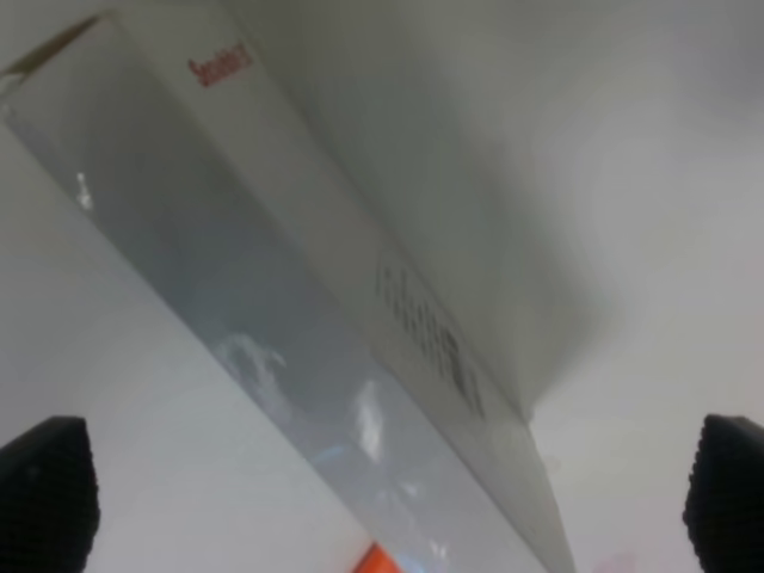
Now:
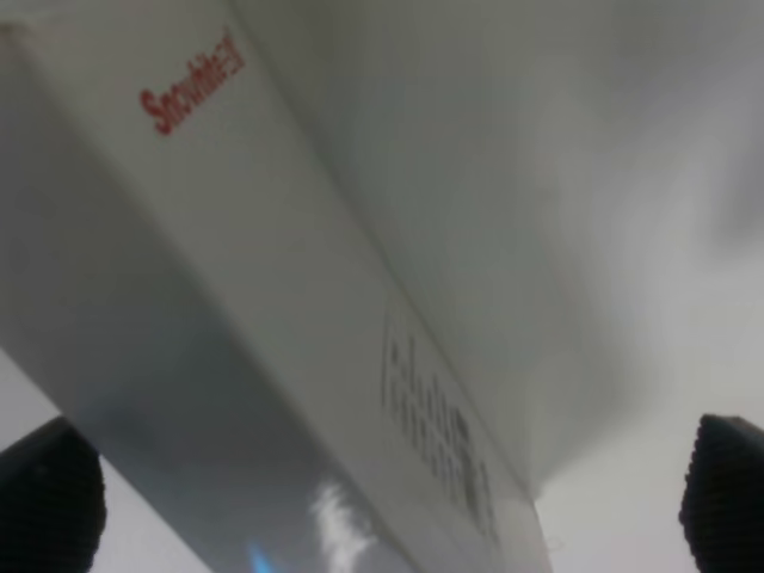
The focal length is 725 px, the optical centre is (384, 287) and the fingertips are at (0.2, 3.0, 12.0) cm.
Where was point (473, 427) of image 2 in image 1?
[462, 346]
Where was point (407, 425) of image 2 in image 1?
[400, 319]
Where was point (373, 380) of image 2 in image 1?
[369, 283]
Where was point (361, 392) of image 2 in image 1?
[359, 284]
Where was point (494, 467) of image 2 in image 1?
[485, 385]
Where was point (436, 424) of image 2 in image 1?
[426, 328]
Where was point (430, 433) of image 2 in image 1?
[420, 329]
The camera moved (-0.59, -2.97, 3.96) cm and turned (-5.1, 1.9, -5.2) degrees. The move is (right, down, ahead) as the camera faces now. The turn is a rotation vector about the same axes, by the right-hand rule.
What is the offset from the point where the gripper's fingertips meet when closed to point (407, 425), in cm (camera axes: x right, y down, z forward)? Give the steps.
In image 1: (400, 319)
Lens distortion: small
Without the rotation = (400, 319) rotated by (5.1, -1.9, 5.2) degrees = (376, 255)
Shift in y = 255 - 425 = -170 px
Pixels from centre = 255 - 287 = -32 px
Depth = (focal length · move down - pixels from centre · move ahead) / shift = (725 · (-2.97) - (-32) · 3.96) / (-170) = (-2153.25 - (-126.72)) / (-170) = -2026.53 / (-170) = 11.9 cm
Right of the camera = (x - centre x) · depth / focal length = (407 - 384) · 11.9 / 725 = 0.4 cm
Down from the camera = (y - centre y) · depth / focal length = (425 - 287) · 11.9 / 725 = 2.3 cm
From the fingertips = (right, down, depth) - fingertips = (0.4, 2.3, 11.9) - (0.2, 3.0, 12.0) = (0.2, -0.7, -0.1) cm
Is that point where the fingertips would close? yes
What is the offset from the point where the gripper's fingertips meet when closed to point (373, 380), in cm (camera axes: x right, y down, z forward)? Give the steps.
In image 1: (369, 283)
Lens distortion: small
Without the rotation = (369, 283) rotated by (5.1, -1.9, 5.2) degrees = (348, 216)
Shift in y = 216 - 380 = -164 px
Pixels from centre = 216 - 287 = -71 px
Depth = (focal length · move down - pixels from centre · move ahead) / shift = (725 · (-2.97) - (-71) · 3.96) / (-164) = (-2153.25 - (-281.16)) / (-164) = -1872.09 / (-164) = 11.4 cm
Right of the camera = (x - centre x) · depth / focal length = (373 - 384) · 11.4 / 725 = -0.2 cm
Down from the camera = (y - centre y) · depth / focal length = (380 - 287) · 11.4 / 725 = 1.5 cm
From the fingertips = (right, down, depth) - fingertips = (-0.2, 1.5, 11.4) - (0.2, 3.0, 12.0) = (-0.4, -1.5, -0.6) cm
Is that point where the fingertips would close? maybe
